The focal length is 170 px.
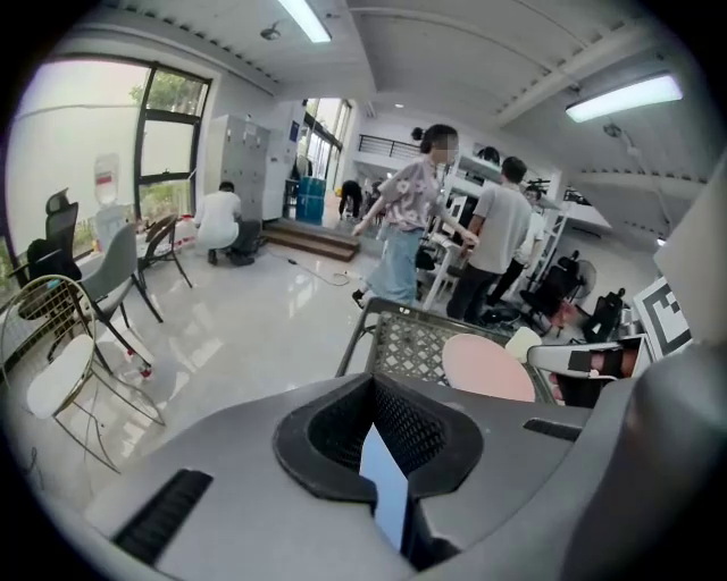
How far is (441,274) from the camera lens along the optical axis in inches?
62.88

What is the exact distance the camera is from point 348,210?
4342mm

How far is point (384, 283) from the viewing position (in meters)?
1.202

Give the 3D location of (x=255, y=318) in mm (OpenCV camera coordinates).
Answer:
(-882, 227, 1185)

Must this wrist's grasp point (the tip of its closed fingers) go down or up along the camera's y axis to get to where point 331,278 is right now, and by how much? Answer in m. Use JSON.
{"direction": "up", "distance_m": 0.176}

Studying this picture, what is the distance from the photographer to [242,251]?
68.85 inches

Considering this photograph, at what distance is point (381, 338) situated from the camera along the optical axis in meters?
0.420

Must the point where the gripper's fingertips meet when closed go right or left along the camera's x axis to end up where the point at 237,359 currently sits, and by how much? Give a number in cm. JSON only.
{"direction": "left", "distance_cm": 81.1}

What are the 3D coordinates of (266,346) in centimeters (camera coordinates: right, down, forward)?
(-67.5, 38.0, 100.7)

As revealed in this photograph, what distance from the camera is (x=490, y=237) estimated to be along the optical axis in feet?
3.487

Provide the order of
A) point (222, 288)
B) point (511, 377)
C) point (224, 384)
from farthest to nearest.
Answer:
point (222, 288)
point (224, 384)
point (511, 377)

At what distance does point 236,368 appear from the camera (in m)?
0.813

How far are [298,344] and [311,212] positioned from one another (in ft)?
10.711

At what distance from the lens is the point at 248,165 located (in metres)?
1.862

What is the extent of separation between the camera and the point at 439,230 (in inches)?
82.83

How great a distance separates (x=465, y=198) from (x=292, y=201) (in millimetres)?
3963

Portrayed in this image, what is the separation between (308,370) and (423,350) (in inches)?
31.59

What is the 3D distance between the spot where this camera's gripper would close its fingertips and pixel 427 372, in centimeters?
31.0

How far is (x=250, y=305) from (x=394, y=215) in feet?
4.348

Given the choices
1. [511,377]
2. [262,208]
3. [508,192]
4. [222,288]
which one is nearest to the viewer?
[511,377]

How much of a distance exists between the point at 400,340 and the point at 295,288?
145.4cm

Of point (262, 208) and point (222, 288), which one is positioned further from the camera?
point (262, 208)

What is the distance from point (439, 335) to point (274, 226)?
315.3cm

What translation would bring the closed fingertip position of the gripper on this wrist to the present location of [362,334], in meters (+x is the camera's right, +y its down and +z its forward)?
(-0.022, 0.058, 0.304)

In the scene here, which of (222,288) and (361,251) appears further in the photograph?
(361,251)

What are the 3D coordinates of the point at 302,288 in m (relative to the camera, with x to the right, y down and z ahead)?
(-0.662, -0.004, 1.660)

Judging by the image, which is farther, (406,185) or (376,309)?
(406,185)
